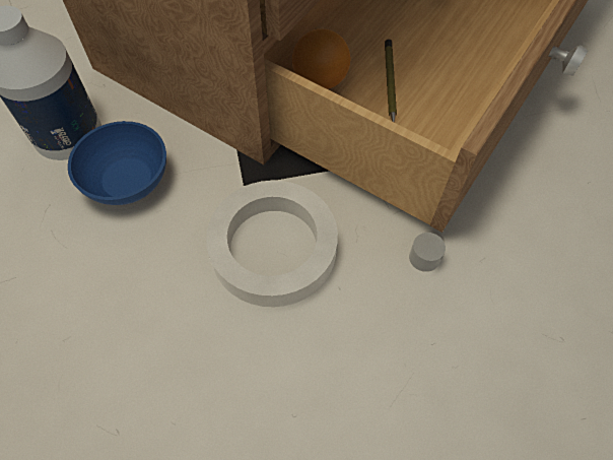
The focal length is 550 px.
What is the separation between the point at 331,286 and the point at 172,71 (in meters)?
0.240

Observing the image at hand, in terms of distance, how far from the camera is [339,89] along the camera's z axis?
55.6cm

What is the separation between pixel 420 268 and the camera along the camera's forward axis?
47.3 cm

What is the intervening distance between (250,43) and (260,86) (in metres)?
0.049

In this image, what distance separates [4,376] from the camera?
1.408ft

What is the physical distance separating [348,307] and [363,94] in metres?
0.221

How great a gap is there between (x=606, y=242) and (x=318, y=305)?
0.262 m

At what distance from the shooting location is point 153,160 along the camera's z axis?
1.705ft

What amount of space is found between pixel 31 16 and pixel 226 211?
1.215 feet

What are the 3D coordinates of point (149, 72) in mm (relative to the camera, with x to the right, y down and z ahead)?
(-149, -149, 523)

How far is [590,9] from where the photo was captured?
2.104ft

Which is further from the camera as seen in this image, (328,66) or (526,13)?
(526,13)

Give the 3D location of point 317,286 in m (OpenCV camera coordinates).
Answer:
(0.009, 0.047, 0.460)

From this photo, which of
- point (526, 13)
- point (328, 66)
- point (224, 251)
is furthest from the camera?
point (526, 13)

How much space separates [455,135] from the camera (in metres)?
0.528

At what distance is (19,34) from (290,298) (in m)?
0.298

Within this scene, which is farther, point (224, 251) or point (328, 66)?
point (328, 66)

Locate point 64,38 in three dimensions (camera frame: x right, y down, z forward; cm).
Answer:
(-27.0, -21.4, 61.4)

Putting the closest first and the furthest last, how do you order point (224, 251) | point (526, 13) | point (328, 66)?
point (224, 251), point (328, 66), point (526, 13)

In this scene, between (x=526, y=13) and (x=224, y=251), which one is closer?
(x=224, y=251)

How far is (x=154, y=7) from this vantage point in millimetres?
437

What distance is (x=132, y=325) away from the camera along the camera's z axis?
1.477 feet

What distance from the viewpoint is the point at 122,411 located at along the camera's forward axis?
41.7 centimetres
